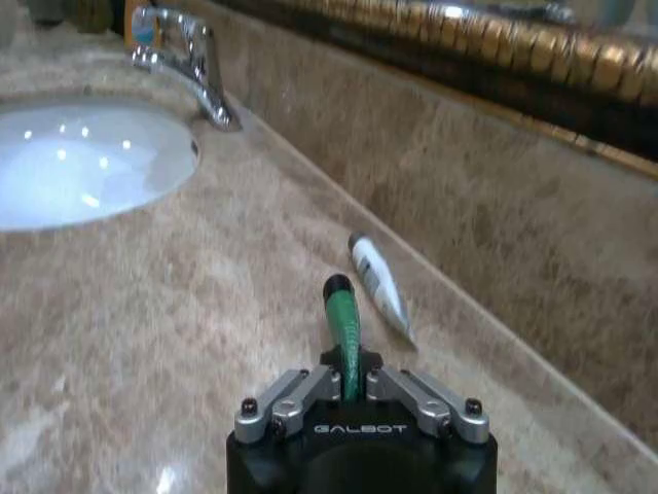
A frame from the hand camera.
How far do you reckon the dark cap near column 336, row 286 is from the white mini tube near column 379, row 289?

2 inches.

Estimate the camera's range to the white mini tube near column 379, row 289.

11 inches.

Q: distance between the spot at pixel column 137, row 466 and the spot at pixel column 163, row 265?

6 inches.

